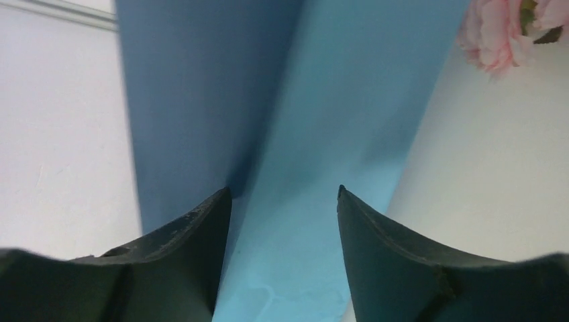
Query: If you stretched a string from the spot at pixel (x=121, y=162) straight to the spot at pixel (x=368, y=137), how long would it be (centimeters)?
Result: ~64.4 cm
Query: Okay, how far behind the light-blue paper seen at (x=323, y=100) does the pink bloom seen at (x=499, y=34) sit (centimeters)?
Result: ~2.6 cm
Query: I want to know how far the spot at pixel (x=121, y=162) is from the camera. Give it in centimeters.
Result: ~65.5 cm
